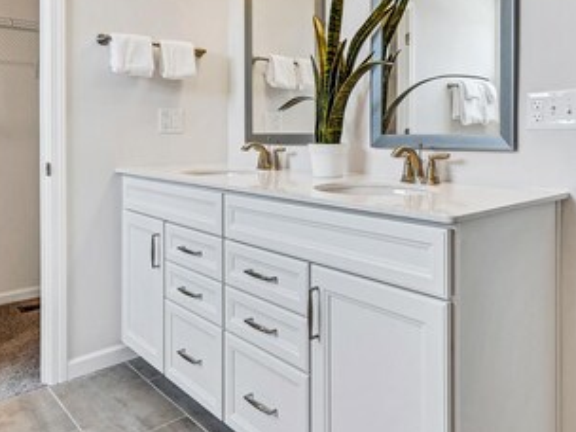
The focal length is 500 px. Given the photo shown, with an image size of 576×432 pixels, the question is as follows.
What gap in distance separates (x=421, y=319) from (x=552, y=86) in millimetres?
775

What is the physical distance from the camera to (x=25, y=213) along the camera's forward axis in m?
3.43

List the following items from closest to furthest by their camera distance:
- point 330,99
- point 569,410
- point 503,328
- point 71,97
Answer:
point 503,328
point 569,410
point 330,99
point 71,97

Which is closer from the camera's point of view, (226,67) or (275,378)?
(275,378)

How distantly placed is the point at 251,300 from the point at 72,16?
1.51m

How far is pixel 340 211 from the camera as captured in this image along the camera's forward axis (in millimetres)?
1258

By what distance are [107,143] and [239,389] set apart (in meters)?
1.31

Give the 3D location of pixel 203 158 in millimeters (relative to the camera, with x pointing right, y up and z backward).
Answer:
(-412, 314, -2693)

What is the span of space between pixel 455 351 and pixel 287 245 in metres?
0.57

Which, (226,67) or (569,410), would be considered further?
(226,67)

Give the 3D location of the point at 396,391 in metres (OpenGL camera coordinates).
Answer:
(0.26, -0.39, -1.17)

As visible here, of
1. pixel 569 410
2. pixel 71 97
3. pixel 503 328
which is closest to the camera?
pixel 503 328

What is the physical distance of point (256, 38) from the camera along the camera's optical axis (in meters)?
2.48

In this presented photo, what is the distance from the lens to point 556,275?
132 centimetres

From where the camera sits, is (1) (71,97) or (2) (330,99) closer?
(2) (330,99)

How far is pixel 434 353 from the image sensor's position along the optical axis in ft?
3.50

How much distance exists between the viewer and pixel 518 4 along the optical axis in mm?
1340

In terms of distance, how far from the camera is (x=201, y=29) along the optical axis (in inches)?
101

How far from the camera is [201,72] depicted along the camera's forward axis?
2.62 meters

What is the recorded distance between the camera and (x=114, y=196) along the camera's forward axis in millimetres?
2474

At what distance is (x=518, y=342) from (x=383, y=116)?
0.95m

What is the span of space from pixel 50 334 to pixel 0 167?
1423 mm

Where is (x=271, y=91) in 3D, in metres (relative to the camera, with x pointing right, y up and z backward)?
(-0.06, 0.61, -2.42)
